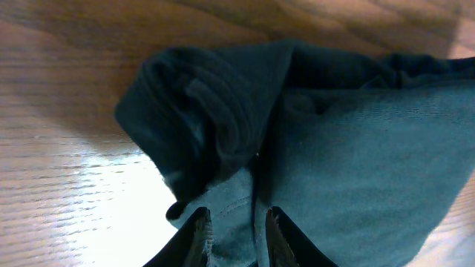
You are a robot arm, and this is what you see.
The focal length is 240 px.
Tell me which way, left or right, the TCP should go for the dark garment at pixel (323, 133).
right

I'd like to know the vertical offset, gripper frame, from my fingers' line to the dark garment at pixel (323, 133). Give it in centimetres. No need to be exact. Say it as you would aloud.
three centimetres up

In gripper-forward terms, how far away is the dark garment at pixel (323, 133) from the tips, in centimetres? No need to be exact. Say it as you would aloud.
two centimetres

